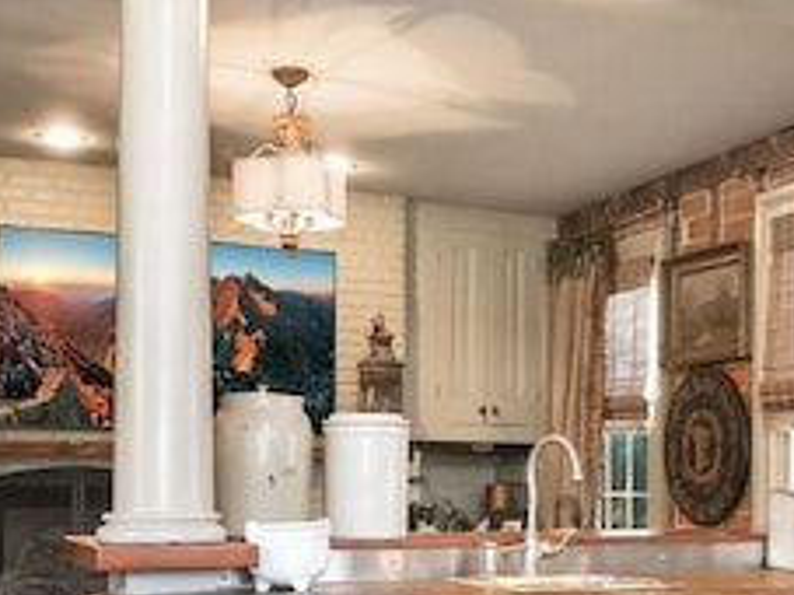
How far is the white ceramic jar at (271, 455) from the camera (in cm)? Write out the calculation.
Opposite edges: (239, 392), (239, 536)
Real size ≈ 33.5 cm
Size in the image = 536 - 392 = 144 px
Focal length ≈ 1320 px
Distance = focal length * real size / size in the image = 1320 * 33.5 / 144 = 307.1 cm
